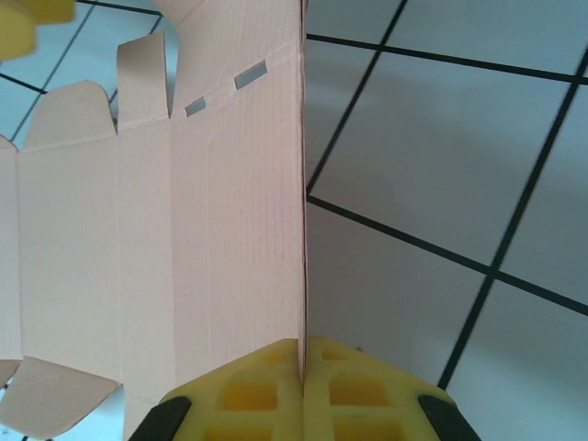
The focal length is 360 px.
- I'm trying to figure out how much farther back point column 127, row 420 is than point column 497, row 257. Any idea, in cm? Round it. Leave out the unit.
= 3
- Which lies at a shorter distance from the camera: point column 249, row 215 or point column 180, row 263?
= point column 249, row 215
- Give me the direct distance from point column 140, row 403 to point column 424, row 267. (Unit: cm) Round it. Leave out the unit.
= 16
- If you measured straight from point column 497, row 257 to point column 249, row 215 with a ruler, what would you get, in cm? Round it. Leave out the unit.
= 11
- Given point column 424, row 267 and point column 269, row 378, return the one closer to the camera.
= point column 269, row 378
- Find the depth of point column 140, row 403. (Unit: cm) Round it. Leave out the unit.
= 19
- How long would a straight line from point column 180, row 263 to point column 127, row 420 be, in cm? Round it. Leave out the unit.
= 10
